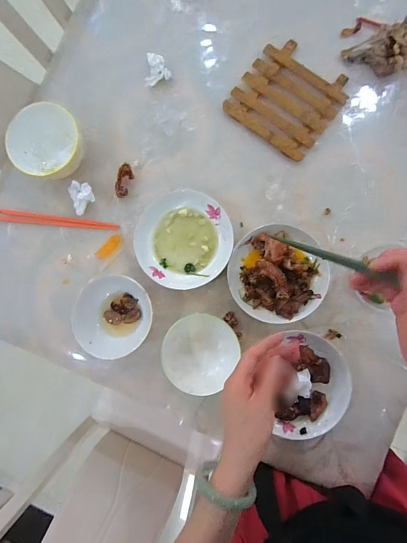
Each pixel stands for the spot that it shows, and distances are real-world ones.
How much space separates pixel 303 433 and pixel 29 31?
3.092 ft

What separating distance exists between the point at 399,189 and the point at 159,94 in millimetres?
473

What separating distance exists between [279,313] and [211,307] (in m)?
0.117

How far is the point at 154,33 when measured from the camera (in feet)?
2.000

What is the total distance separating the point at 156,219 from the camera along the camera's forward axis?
0.547 metres

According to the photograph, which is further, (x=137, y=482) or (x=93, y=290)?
(x=137, y=482)

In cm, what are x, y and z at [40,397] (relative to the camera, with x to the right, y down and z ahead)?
(-72.5, 56.2, 134.6)

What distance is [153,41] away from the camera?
610 mm

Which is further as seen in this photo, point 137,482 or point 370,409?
point 137,482

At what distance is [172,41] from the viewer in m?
0.609

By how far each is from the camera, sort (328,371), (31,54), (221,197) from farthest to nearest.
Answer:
(31,54) > (221,197) > (328,371)

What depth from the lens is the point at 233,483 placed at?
30.1 centimetres

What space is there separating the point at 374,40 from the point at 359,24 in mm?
57

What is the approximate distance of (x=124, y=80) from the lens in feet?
1.974

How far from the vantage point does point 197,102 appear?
23.24 inches

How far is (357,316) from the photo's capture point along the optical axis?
516 mm

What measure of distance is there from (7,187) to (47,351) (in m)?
0.321

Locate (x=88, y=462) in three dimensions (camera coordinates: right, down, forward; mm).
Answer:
(-265, 441, 693)

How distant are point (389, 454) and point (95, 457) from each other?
2.135 ft

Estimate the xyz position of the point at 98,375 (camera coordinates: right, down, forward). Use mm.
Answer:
(-195, 194, 562)

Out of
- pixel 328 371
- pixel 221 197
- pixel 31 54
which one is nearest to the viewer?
pixel 328 371

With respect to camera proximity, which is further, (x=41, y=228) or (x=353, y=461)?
(x=41, y=228)

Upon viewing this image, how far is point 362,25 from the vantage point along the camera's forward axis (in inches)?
21.87
